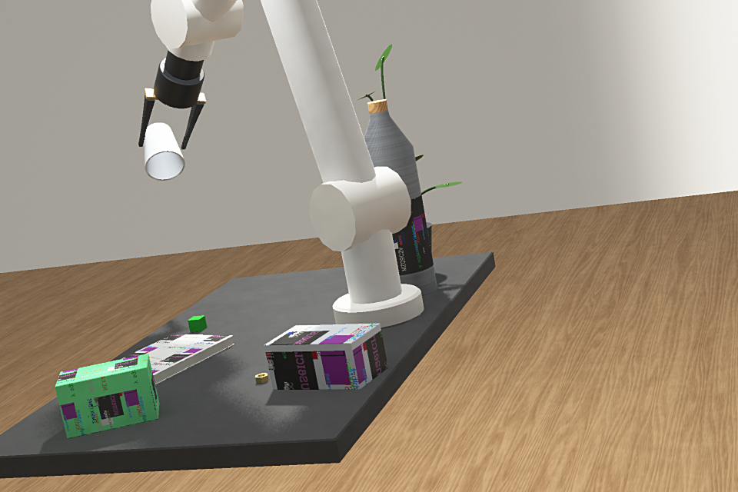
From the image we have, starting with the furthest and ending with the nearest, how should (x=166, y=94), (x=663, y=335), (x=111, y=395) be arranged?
(x=663, y=335) > (x=166, y=94) > (x=111, y=395)

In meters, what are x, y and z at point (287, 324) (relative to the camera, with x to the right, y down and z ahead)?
(-0.128, 0.123, 1.934)

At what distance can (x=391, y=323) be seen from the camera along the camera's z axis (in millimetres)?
1808

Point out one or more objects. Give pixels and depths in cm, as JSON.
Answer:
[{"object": "box", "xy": [327, 357], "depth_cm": 156.5}, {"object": "block", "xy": [197, 324], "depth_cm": 198.7}]

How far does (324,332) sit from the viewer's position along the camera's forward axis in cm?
161.3

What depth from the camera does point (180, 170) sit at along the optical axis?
2.201m

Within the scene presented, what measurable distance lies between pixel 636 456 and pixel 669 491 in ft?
0.782

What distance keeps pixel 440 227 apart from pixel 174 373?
4.701m

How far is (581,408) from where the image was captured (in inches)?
139.14

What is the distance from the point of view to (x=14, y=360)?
5264 mm

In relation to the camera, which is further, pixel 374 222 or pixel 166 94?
pixel 166 94

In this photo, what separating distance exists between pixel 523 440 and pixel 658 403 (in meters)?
0.408

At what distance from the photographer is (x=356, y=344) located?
1553mm

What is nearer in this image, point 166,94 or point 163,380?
point 163,380

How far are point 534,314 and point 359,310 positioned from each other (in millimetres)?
2822

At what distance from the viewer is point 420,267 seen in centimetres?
195.0

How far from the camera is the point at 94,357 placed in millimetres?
5077

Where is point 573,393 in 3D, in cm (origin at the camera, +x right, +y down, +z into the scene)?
(60.5, 43.7, 366.2)
